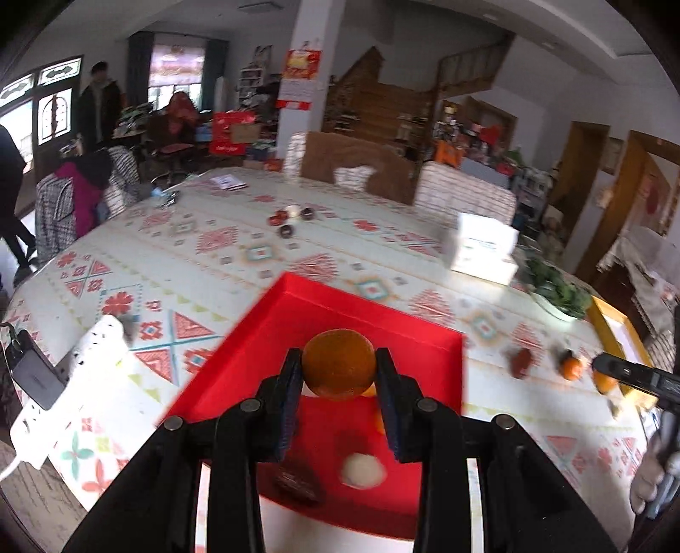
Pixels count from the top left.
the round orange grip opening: 3.1 centimeters
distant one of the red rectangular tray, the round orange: The red rectangular tray
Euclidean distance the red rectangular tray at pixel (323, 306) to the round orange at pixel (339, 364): 22.4 centimeters
